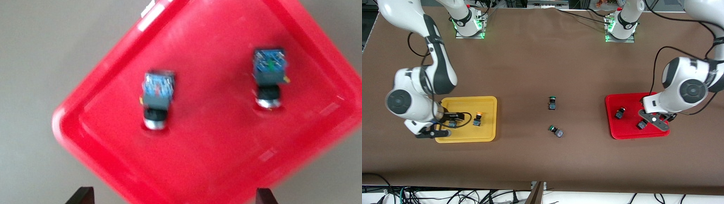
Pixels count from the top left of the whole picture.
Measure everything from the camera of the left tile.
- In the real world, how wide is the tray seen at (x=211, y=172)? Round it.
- 0.33 metres
